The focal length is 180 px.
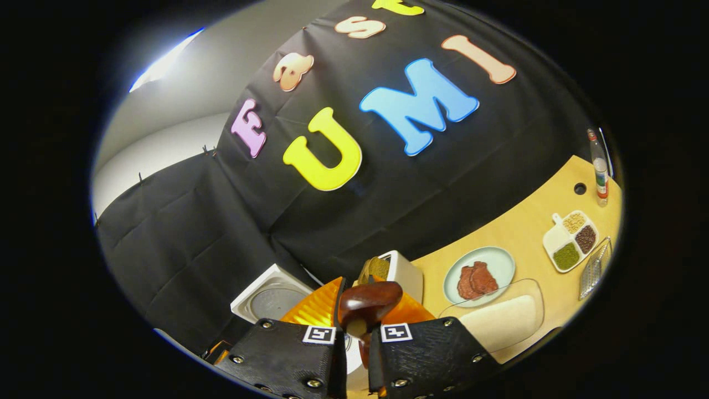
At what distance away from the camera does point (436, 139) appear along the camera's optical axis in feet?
1.656

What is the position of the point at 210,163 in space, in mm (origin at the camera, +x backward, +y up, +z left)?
(-813, 285, 920)

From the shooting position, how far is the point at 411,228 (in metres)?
0.663

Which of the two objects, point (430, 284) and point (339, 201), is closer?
point (430, 284)

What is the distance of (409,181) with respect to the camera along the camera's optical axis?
23.46 inches

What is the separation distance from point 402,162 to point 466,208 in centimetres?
30.2

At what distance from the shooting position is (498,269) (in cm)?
32.3

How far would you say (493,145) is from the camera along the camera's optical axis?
0.429 meters

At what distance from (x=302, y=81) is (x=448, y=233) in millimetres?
936

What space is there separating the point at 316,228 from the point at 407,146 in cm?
57.3

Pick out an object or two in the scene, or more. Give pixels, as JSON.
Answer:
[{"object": "wooden table", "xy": [532, 222]}, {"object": "wire holder", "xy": [591, 270]}, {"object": "small bottle", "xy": [599, 172]}]

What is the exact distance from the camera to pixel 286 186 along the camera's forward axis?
781 millimetres

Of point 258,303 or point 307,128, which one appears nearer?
point 258,303

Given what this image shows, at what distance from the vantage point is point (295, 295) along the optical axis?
0.399 metres

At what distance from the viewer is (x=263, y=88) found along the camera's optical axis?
2.071 feet

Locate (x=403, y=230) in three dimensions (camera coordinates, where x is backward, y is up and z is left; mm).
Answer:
(-678, -123, -189)

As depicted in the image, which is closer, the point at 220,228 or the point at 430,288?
the point at 430,288

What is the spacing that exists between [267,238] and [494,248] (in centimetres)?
100.0
